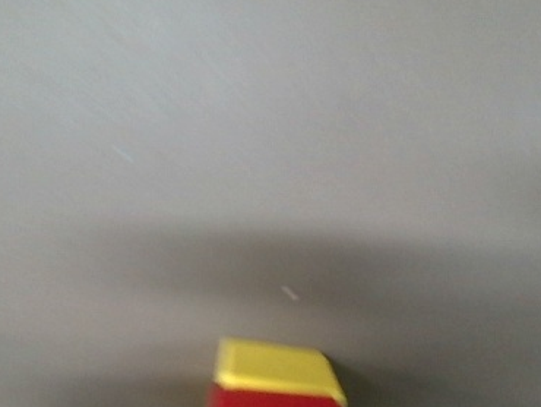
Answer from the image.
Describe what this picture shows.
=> A blurry view of a plain grey surface with a soft shadow across it and a yellow and red block partly in view at the bottom edge.
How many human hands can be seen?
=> None
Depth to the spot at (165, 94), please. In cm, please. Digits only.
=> 25.8
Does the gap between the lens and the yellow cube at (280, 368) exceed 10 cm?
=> yes
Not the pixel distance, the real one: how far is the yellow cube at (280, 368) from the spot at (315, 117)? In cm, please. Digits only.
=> 11.3
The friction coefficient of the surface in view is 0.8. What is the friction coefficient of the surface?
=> 0.8
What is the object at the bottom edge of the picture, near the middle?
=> A yellow and red block
